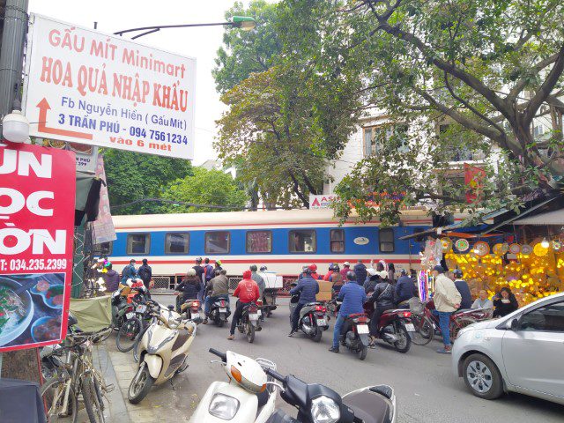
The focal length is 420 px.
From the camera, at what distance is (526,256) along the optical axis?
34.1ft

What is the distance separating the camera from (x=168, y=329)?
5.77 m

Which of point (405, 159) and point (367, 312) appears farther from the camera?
point (405, 159)

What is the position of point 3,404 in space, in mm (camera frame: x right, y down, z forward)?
(-1676, 1157, 2520)

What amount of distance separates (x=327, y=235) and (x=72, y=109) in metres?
12.9

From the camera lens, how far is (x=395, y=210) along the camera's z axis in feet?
44.8

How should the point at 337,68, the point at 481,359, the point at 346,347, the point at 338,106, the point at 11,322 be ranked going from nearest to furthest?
the point at 11,322 < the point at 481,359 < the point at 346,347 < the point at 337,68 < the point at 338,106

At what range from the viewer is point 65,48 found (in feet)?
14.8

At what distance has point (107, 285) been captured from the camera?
11648mm

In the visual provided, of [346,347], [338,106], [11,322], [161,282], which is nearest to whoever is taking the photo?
[11,322]

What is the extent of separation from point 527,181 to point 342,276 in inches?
216

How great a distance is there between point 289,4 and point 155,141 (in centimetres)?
702

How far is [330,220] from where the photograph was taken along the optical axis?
16516 mm

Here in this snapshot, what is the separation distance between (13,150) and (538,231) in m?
12.1

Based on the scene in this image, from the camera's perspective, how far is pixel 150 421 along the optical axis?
475 cm

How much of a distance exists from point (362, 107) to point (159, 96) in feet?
31.4

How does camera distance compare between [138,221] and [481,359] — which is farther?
[138,221]

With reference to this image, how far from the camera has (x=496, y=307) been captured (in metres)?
8.30

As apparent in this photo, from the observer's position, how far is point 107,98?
15.5 feet

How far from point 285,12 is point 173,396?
29.1 feet

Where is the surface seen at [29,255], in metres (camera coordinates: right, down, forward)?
(-1.98, 0.34, 3.29)

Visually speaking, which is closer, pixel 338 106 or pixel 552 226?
pixel 552 226

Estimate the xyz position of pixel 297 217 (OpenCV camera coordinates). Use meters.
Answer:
(0.63, 0.23, 17.00)
